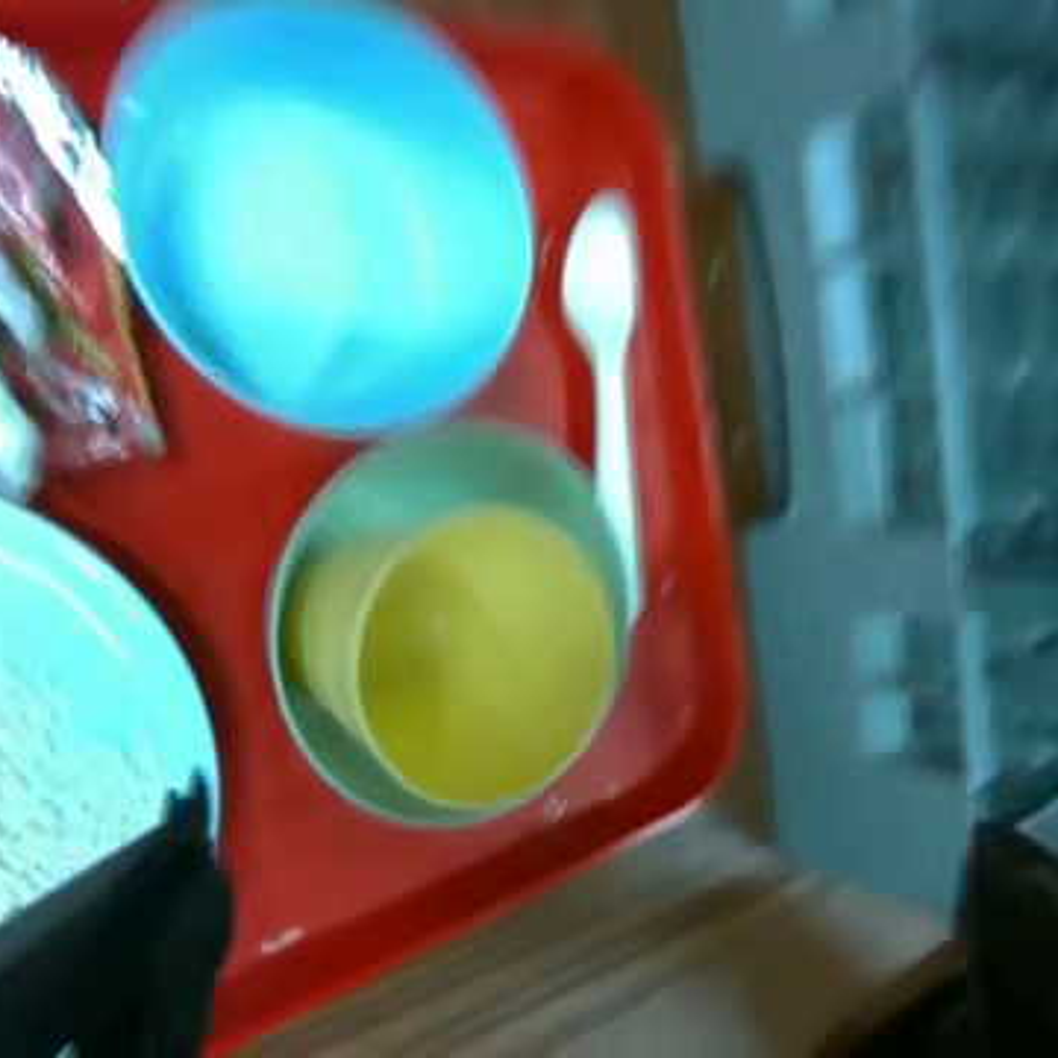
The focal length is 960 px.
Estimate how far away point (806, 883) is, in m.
0.443
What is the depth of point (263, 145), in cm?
28.7
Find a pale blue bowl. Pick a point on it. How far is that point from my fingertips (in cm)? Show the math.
Where the fingertips would meet: pixel (583, 869), depth ≈ 9.5 cm
Pale blue bowl: pixel (312, 157), depth ≈ 29.7 cm
Forward = object depth − fingertip depth = 29.7 − 9.5 = 20.2 cm
Right of the fingertips ≈ -8.7 cm
Down from the fingertips ≈ -15.1 cm
Straight-line distance = √(forward² + right² + down²) = √(20.2² + (-8.7)² + (-15.1)²) = 26.7 cm
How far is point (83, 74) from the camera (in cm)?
26.1
